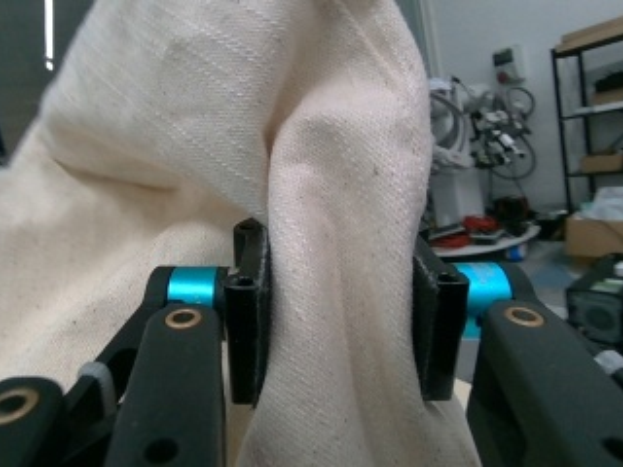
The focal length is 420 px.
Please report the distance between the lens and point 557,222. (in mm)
3053 mm
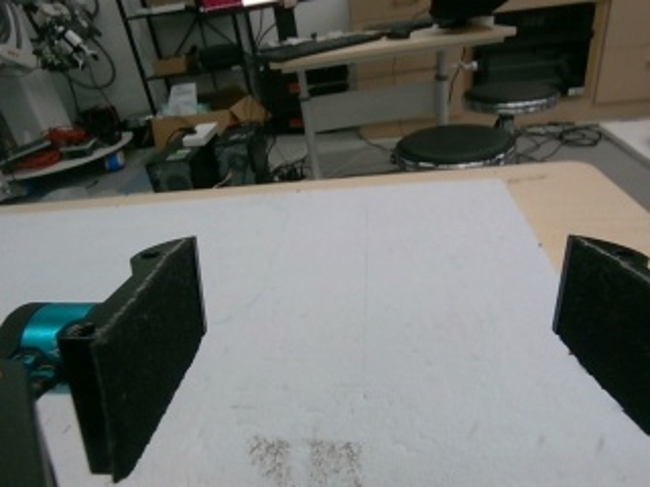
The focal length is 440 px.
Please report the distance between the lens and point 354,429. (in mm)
203 mm
